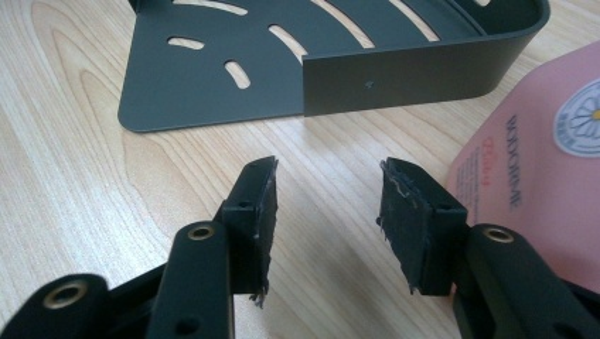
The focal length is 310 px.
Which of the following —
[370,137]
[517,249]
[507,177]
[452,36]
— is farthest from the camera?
[452,36]

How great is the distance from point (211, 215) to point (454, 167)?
10.9cm

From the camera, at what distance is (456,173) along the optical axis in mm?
126

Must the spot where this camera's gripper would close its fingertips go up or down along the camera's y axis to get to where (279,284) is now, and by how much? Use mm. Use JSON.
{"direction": "down", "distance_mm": 39}

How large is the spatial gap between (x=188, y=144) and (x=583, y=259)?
0.15m

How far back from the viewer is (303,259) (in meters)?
0.13

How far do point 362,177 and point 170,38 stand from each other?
0.495ft

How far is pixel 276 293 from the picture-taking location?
0.412ft

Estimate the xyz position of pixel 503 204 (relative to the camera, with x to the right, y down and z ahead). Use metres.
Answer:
(0.056, 0.009, 0.084)

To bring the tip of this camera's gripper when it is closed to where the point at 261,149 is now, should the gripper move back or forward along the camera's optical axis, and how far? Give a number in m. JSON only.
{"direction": "forward", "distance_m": 0.044}

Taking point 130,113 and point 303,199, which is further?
point 130,113

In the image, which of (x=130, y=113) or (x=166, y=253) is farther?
(x=130, y=113)

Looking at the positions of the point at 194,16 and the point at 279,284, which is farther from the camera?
the point at 194,16

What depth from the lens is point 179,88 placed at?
0.574 feet

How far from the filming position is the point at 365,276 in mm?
128

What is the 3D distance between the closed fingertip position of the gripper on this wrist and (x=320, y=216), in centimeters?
3.1

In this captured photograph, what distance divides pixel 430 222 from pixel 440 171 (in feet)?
0.29

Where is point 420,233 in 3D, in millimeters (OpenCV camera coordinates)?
(30, 16, 75)

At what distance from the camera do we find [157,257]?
0.13 m

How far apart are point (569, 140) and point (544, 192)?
0.041 feet

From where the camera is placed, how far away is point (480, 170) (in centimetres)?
10.3

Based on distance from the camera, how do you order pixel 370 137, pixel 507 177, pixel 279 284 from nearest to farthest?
pixel 507 177 < pixel 279 284 < pixel 370 137

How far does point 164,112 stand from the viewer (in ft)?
0.55

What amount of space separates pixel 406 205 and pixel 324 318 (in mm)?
65

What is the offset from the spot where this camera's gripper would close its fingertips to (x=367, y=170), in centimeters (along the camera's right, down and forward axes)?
(2.4, -0.8, 3.8)

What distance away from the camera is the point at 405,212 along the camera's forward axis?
8.5 cm

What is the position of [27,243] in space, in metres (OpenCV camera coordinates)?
(-0.122, 0.033, 0.138)
